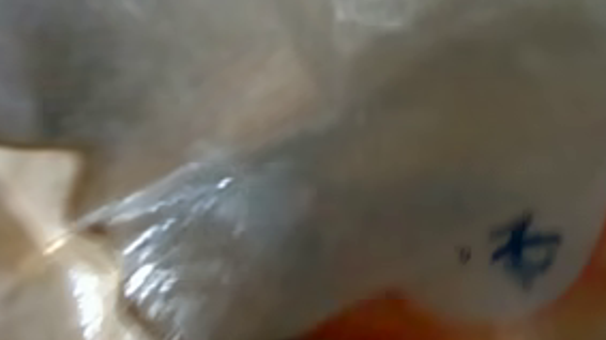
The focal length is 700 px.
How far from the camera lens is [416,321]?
8.2cm

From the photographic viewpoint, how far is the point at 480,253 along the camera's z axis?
7.8 cm

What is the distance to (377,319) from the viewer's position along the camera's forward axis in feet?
0.271

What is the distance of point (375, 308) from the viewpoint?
83mm

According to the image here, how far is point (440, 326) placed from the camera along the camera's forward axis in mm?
81

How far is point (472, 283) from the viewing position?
0.259 feet
